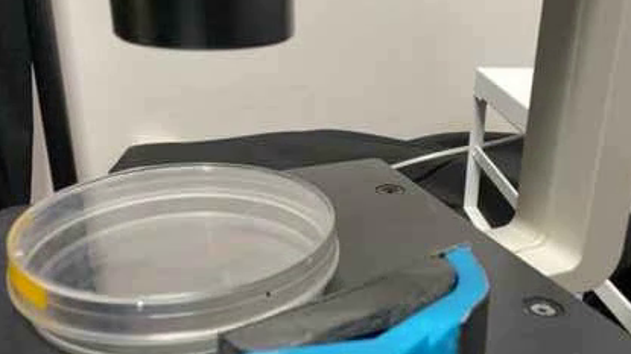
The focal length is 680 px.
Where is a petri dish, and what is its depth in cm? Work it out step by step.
Position in the image: (137, 263)
Edge pixels: (8, 264), (336, 264)
Apparent size = 336 - 8 = 328 px
True size ≈ 8.7 cm
Distance = focal length * true size / apparent size = 680 * 8.7 / 328 = 18.0 cm
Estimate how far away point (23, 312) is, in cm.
17.5
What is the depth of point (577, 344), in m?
0.184
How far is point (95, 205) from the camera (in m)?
0.211
